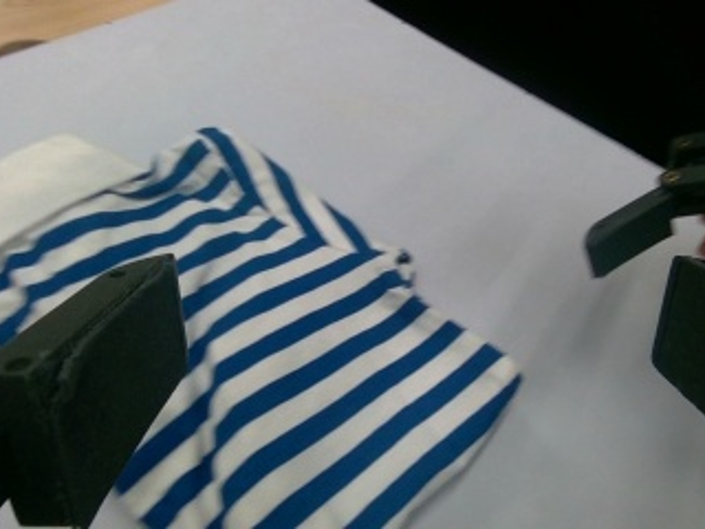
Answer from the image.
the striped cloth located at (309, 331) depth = 0.202 meters
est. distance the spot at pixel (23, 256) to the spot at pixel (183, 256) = 0.059 meters
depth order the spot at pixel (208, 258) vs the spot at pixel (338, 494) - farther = The spot at pixel (208, 258)
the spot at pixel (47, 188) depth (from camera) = 0.201 meters
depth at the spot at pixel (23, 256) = 0.189 meters
